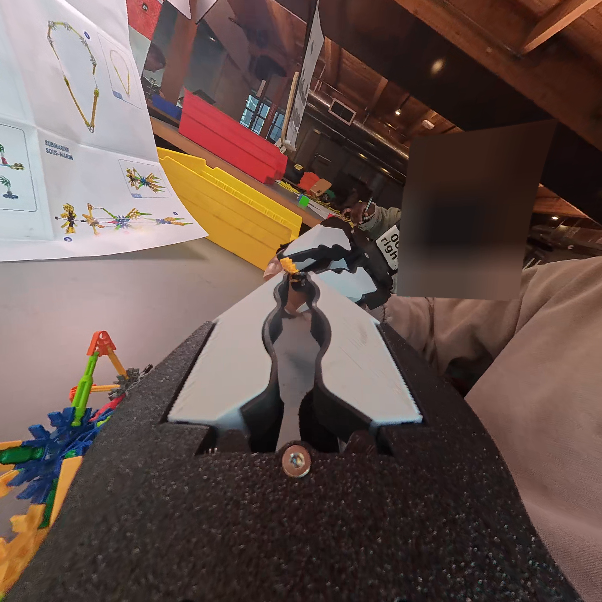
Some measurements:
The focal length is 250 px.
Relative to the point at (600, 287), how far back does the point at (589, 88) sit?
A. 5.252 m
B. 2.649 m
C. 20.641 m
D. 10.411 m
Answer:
B
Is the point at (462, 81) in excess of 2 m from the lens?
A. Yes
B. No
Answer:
A
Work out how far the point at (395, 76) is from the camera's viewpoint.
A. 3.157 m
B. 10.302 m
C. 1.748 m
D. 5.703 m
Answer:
A
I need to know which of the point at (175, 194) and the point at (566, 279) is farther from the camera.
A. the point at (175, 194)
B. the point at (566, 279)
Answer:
A
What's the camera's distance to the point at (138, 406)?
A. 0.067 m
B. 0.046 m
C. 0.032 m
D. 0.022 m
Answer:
A
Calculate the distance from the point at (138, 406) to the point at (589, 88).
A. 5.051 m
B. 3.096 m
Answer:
A
